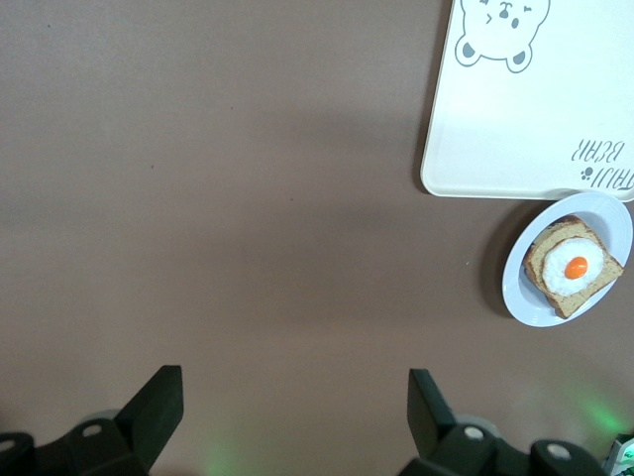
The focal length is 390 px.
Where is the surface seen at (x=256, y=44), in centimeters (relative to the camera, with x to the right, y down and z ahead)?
(-6.5, -20.1, 38.7)

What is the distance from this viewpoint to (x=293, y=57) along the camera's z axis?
0.400m

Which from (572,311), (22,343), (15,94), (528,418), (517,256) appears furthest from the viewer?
(528,418)

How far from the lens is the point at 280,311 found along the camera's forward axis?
0.515 meters

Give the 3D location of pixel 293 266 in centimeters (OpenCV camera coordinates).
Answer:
(-3.4, 3.1, 49.3)

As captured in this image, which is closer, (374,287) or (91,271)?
(91,271)

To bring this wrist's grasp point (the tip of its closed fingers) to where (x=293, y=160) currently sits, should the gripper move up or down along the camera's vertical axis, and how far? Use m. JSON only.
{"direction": "up", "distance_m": 0.157}

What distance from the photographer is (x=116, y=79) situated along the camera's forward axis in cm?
37.1

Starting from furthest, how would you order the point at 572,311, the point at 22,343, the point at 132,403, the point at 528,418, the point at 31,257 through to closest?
the point at 528,418 > the point at 572,311 > the point at 22,343 > the point at 31,257 > the point at 132,403

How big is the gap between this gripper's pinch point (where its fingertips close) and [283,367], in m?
0.407

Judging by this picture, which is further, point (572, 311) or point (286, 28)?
point (572, 311)

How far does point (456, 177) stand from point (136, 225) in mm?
393

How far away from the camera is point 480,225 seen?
53.6 cm

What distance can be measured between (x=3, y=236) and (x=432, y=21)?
1.687 ft

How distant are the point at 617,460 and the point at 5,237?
1191 mm

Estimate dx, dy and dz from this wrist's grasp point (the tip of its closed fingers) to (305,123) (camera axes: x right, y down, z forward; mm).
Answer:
(-6, -195, 264)

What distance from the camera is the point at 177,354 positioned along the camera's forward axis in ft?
1.652

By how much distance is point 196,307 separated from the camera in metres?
0.484

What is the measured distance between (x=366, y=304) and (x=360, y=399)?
17.6cm

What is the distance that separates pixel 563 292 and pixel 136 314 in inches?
23.44

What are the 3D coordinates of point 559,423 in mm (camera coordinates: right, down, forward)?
(482, 366, 767)

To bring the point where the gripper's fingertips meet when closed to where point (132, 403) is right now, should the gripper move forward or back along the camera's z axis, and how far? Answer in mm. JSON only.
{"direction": "back", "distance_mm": 44}

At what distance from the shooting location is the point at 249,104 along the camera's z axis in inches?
16.05

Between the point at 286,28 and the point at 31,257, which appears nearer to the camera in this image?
the point at 286,28

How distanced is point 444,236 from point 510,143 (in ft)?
0.480

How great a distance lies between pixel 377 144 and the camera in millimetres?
457

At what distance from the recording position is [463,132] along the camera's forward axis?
474 millimetres
